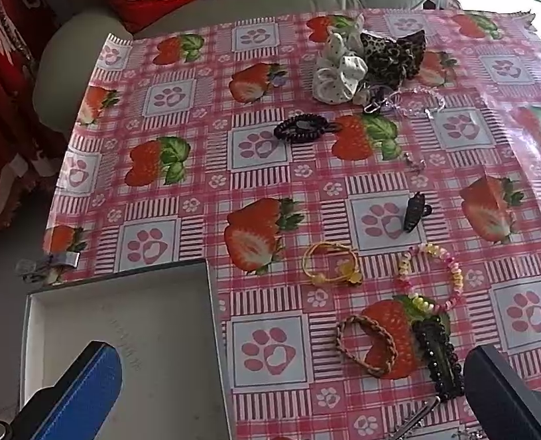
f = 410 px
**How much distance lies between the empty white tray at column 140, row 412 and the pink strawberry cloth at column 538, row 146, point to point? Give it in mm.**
543 millimeters.

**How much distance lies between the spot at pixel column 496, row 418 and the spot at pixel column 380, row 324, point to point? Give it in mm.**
279 millimeters.

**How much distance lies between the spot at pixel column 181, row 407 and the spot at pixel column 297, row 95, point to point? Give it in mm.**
399 millimeters.

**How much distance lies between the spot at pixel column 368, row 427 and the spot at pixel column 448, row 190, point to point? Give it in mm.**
263 millimeters.

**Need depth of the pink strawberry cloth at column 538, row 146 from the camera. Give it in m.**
0.44 meters.

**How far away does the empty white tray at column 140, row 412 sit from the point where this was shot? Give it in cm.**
33 centimeters.

